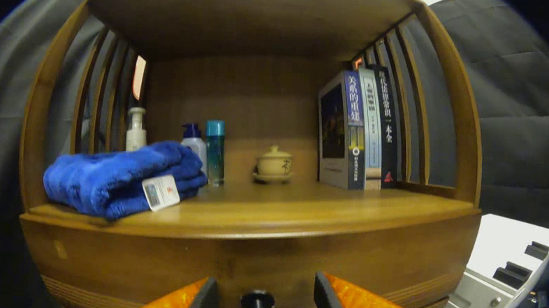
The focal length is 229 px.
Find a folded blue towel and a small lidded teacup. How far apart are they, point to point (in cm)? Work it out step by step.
Folded blue towel: at (118, 179), depth ~ 16.6 cm
Small lidded teacup: at (274, 164), depth ~ 45.4 cm
Difference in the image plane ~ 15.0 cm
Depth difference = 45.4 - 16.6 = 28.8 cm
Total distance = sqrt(difference in the image plane**2 + depth difference**2) = sqrt(15.0**2 + 28.8**2) = 32.5 cm
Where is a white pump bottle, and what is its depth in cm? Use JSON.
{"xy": [136, 129], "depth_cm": 40.4}
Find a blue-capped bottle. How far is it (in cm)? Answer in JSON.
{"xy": [193, 141], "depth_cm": 44.1}
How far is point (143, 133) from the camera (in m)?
0.42
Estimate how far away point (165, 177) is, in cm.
23.5
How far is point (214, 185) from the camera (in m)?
0.45
